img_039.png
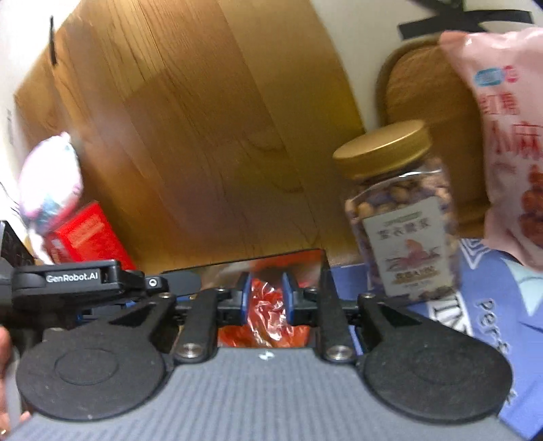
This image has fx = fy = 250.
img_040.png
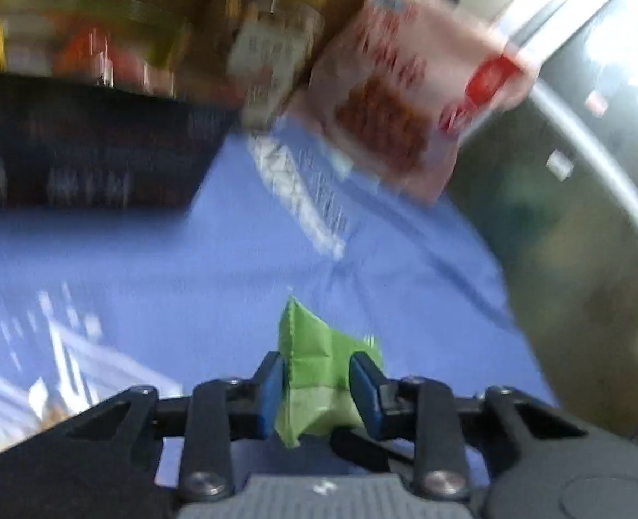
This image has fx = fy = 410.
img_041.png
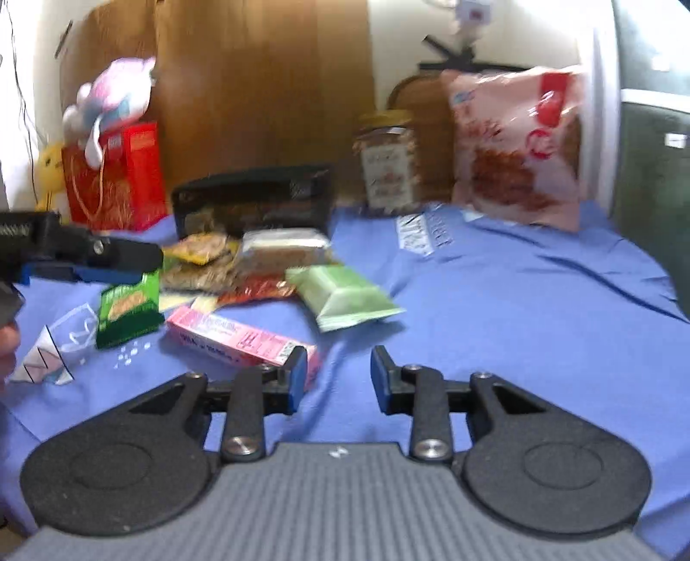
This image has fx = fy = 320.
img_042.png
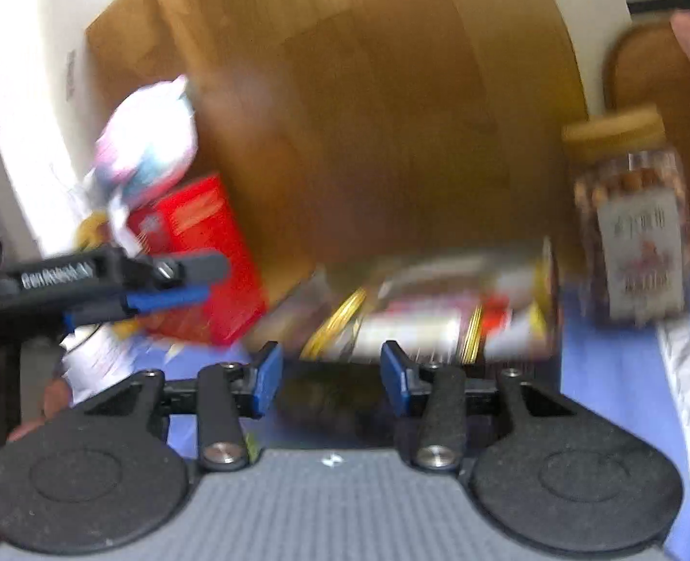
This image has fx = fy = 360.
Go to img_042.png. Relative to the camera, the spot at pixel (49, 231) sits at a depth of 58.8 centimeters.
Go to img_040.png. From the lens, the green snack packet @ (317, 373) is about 14.7 centimeters away.
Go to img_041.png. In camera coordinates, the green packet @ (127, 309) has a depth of 23.3 centimeters.
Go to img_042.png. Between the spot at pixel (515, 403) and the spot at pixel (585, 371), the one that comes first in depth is the spot at pixel (515, 403).
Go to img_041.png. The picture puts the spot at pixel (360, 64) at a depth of 44.2 centimeters.
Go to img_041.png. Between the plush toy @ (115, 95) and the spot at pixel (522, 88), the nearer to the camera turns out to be the spot at pixel (522, 88).
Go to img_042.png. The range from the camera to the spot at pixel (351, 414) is 22.9 centimeters.
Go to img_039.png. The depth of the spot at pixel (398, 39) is 18.2 centimeters.
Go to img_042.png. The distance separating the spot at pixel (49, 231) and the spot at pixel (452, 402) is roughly 84.9 centimeters.
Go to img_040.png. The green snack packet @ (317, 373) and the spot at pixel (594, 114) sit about 58.2 centimeters from each other.
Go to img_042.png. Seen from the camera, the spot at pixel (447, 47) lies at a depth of 26.5 centimeters.
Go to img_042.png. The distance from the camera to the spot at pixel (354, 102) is 33.2 centimeters.
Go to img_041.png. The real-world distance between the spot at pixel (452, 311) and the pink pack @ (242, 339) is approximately 15.3 centimeters.
